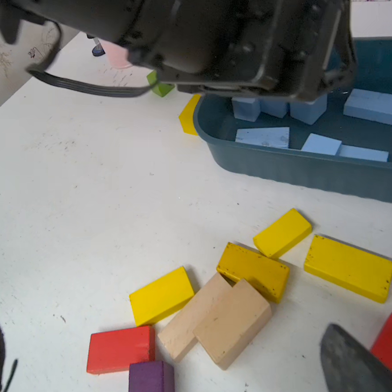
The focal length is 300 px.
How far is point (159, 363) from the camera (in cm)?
23.8
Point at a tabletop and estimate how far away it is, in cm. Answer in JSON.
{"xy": [59, 206], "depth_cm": 42.4}
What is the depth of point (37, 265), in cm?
37.4
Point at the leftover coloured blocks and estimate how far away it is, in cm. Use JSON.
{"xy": [347, 268], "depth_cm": 24.9}
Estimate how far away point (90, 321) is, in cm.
30.9
